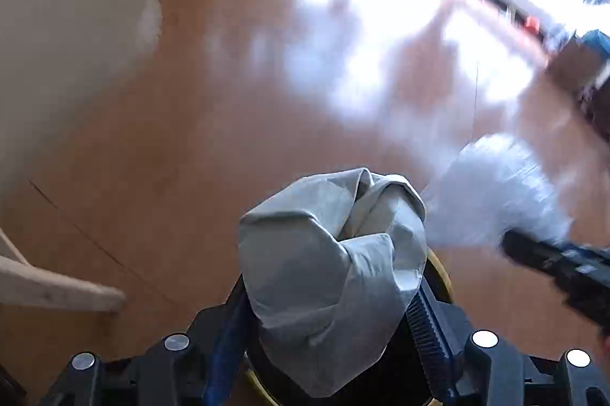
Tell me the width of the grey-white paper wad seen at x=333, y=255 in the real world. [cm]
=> 5.5 cm
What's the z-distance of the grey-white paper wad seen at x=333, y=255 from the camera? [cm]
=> 8.9 cm
